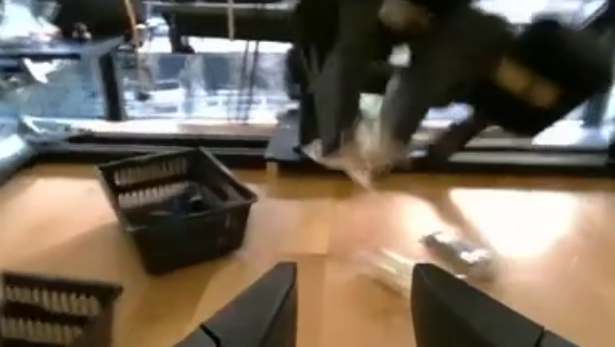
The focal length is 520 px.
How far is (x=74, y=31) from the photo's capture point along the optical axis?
80.44 inches

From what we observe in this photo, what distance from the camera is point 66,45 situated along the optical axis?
190.3cm

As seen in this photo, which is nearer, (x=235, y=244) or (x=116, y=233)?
(x=235, y=244)

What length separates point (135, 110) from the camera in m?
2.297

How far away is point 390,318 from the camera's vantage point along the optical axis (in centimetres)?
37.7

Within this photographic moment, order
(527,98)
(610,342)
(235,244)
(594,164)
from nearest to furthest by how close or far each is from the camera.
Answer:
(527,98) < (610,342) < (235,244) < (594,164)

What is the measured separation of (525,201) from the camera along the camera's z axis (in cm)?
56.4

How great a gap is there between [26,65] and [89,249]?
8.670 ft

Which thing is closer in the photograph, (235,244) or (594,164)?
(235,244)

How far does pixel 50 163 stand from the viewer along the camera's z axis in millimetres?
653

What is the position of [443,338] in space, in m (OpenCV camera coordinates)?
(0.023, 0.027, 0.086)

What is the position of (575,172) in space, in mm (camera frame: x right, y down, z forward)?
(323, 0, 626)

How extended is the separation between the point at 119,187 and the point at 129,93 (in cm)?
182.5

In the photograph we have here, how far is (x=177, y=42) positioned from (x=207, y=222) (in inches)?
31.36

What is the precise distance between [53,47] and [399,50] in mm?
1943

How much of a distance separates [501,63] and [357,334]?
0.218 meters

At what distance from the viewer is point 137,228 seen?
1.287 ft

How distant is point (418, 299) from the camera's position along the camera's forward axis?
0.327 feet

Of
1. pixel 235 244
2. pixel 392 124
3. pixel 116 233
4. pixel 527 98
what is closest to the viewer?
pixel 392 124

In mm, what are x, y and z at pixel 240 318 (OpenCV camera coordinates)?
(-10, 22, 76)

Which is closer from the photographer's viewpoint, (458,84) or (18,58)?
(458,84)

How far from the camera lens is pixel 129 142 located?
695mm

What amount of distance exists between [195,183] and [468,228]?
28.0 cm
